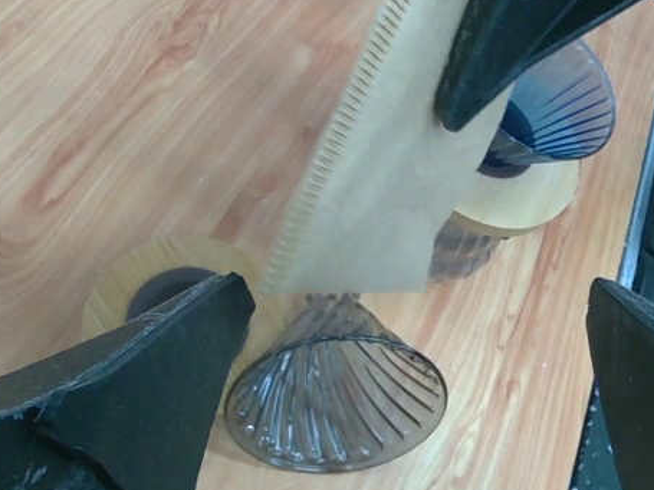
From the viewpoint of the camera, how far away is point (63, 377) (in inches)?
3.67

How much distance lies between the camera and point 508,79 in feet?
0.54

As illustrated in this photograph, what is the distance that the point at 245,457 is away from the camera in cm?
34.2

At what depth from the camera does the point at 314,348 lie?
343mm

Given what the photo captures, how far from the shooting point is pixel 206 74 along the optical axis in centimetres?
43.1

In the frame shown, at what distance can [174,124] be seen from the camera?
40.9 cm

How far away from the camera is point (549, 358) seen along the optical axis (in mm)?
417

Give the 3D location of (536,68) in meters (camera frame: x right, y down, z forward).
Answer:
(0.119, -0.100, 0.336)

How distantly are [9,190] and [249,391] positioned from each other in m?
0.18

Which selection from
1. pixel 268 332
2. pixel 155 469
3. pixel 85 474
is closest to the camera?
pixel 85 474

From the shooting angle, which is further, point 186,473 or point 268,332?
point 268,332

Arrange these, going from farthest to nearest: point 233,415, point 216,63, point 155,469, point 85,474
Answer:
point 216,63 → point 233,415 → point 155,469 → point 85,474

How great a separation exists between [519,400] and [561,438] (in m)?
0.04

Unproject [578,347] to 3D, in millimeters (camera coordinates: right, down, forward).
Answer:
(179, 73, 426)

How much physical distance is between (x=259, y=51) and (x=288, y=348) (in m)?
0.23

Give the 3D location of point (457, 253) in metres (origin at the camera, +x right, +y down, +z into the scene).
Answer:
(0.082, 0.005, 0.383)

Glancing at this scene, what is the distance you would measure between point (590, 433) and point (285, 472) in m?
0.20

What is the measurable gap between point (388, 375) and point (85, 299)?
0.17 m

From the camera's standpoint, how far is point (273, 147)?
422mm

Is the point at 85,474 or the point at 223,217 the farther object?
the point at 223,217

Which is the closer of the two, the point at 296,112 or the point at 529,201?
the point at 529,201

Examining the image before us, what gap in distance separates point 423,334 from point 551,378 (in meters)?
0.10

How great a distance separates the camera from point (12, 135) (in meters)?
0.38
